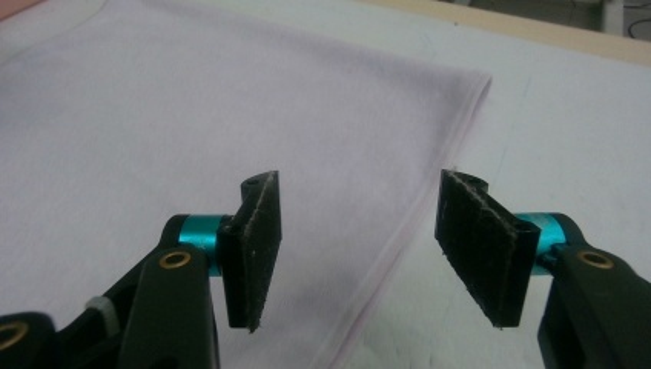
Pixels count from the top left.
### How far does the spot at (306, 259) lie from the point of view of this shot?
around 16.6cm

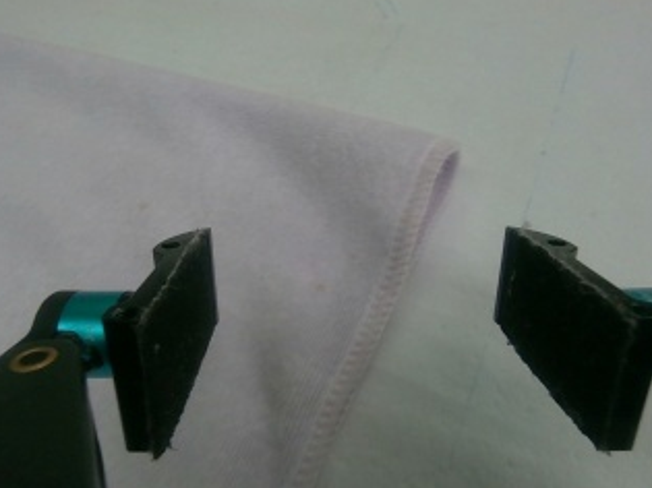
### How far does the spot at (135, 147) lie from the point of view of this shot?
around 18.1cm

